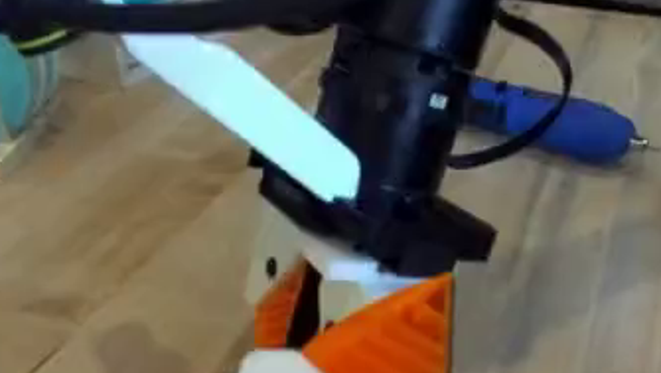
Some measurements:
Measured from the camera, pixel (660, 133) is 61 centimetres away.
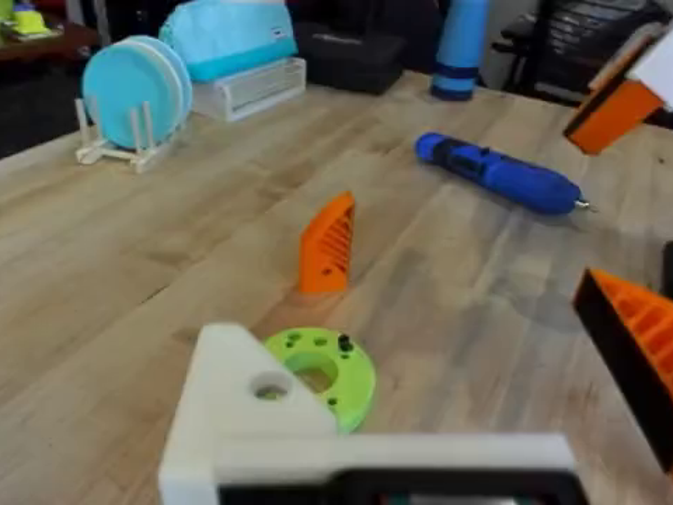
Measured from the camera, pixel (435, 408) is 35 centimetres away.
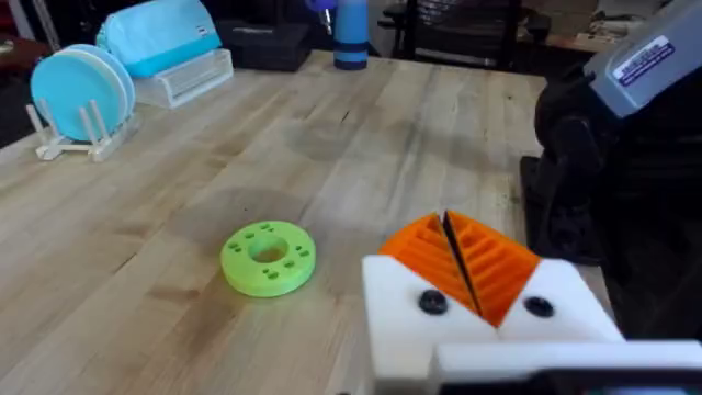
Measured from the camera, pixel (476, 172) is 54 centimetres away.
